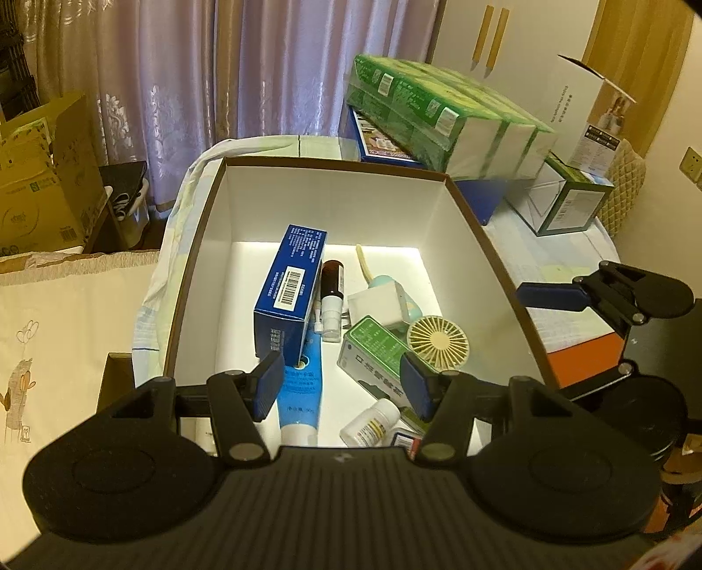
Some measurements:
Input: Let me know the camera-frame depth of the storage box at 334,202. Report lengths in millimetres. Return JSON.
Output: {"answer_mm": 372}
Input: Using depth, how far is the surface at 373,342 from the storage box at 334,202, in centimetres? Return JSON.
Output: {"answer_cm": 17.8}
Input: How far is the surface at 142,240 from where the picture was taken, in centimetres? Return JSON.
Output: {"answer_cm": 134.7}
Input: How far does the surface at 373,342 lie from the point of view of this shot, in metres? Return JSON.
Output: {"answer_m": 0.271}
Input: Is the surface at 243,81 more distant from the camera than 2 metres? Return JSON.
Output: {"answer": false}
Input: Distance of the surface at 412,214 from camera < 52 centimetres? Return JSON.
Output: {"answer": true}
